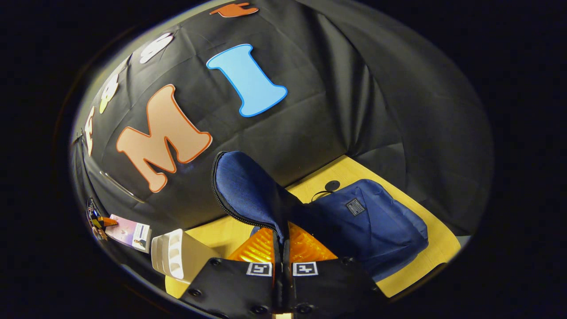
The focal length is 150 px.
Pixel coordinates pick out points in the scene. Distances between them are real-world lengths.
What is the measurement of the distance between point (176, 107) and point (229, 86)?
7.08 inches

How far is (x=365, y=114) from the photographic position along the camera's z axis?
17.18 inches

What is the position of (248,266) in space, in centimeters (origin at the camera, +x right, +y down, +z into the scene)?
(-2.1, 6.9, 6.0)

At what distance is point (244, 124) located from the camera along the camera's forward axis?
382 mm

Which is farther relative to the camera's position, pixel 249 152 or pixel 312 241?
pixel 249 152

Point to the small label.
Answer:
(355,207)

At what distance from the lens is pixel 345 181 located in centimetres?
43.8

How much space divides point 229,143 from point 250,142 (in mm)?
64

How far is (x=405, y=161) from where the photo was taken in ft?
1.40

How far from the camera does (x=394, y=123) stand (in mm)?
425

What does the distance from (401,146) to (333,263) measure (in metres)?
0.65

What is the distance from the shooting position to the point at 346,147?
522 mm

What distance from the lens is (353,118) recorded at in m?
0.45

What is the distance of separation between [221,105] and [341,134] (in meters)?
0.42

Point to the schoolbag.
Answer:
(376, 230)

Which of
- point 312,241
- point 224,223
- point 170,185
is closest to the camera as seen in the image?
point 312,241

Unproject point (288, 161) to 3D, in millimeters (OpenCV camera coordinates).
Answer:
(15, -6, 481)

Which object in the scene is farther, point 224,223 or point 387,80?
point 224,223

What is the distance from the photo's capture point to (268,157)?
449 mm
